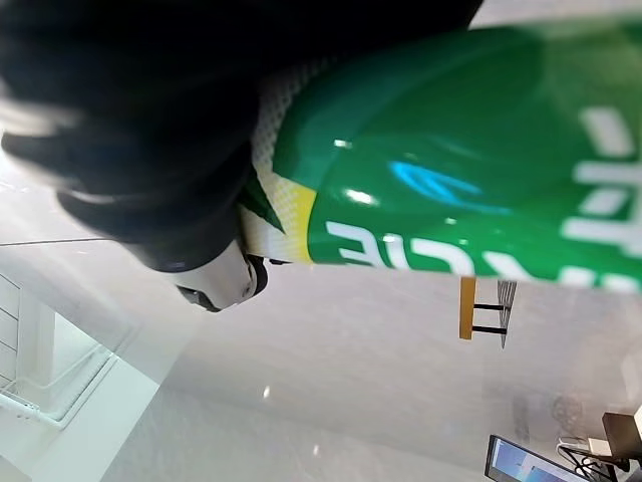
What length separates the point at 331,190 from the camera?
0.077m

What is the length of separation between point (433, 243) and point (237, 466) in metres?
1.457

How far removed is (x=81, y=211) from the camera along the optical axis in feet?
0.237

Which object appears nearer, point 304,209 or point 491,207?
point 491,207

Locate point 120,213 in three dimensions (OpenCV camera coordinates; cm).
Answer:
(-4.1, -1.0, 7.1)

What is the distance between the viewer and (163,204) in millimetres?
70

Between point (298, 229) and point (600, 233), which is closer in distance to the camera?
point (600, 233)

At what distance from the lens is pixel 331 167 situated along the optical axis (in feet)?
0.243

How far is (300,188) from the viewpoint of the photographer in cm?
8.1

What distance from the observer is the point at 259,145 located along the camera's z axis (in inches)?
3.21

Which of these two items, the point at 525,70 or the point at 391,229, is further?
the point at 391,229

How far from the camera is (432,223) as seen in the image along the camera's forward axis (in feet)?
0.227

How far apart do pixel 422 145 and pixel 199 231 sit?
55mm

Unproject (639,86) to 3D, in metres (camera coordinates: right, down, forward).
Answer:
(0.051, -0.026, 0.047)

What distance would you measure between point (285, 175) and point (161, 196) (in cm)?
3.0

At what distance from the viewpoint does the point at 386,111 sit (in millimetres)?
65

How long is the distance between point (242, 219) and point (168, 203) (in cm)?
2.7

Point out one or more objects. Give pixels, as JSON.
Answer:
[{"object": "green tube", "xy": [462, 171]}]
